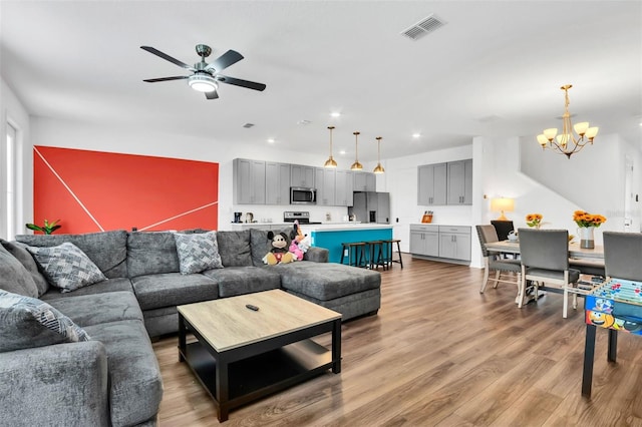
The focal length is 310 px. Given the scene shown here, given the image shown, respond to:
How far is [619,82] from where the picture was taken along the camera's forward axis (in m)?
3.56

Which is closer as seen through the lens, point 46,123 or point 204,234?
point 204,234

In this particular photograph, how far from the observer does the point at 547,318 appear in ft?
11.0

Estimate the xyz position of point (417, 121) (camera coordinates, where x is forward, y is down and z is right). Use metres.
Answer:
(5.24, -1.54, 1.63)

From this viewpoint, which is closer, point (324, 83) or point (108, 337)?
point (108, 337)

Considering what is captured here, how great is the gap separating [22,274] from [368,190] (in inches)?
304

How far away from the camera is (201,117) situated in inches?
202

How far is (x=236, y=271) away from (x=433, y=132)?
4.58 m

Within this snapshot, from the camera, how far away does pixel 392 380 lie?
210 centimetres

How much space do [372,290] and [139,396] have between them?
246 cm

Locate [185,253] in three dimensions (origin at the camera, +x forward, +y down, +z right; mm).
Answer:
(3363, 428, -1467)

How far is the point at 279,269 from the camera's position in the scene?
3.60 m

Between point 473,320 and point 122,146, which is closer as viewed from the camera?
point 473,320

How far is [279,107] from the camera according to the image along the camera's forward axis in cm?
458

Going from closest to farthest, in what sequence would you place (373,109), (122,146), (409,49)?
(409,49)
(373,109)
(122,146)

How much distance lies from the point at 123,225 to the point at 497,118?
6.72 meters

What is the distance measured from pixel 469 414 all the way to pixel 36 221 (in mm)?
6403

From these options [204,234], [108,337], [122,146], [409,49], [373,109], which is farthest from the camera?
[122,146]

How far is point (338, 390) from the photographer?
1.98m

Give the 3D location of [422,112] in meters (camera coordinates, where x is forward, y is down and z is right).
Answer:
(4.75, -1.54, 1.55)

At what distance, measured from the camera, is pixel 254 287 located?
3229 mm

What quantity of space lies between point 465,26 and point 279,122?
3435mm

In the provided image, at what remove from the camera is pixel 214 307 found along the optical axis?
2.36 metres
